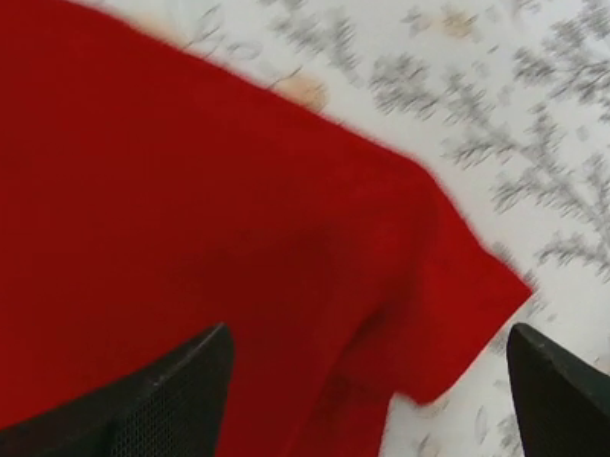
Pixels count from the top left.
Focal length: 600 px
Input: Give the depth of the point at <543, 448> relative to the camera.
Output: I'd say 0.112 metres.
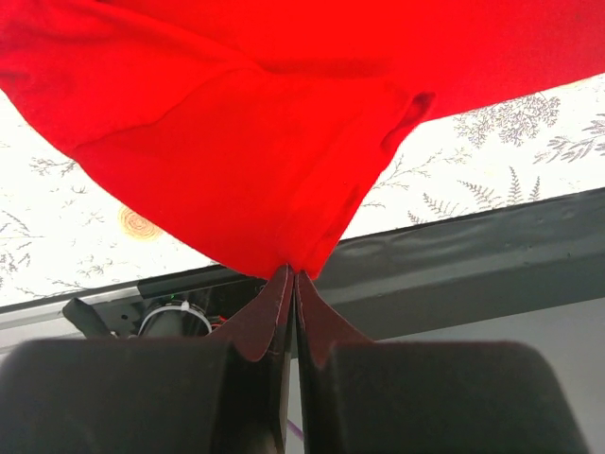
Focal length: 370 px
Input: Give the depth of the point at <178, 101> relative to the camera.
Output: I'd say 0.267 metres.
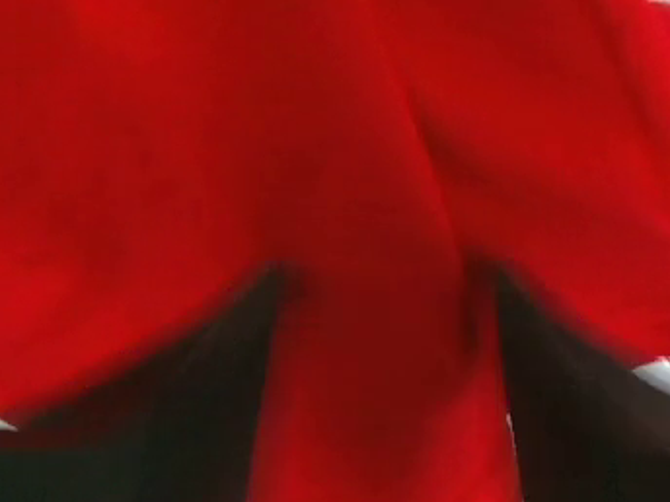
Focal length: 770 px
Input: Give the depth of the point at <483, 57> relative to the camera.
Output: I'd say 0.134 metres.
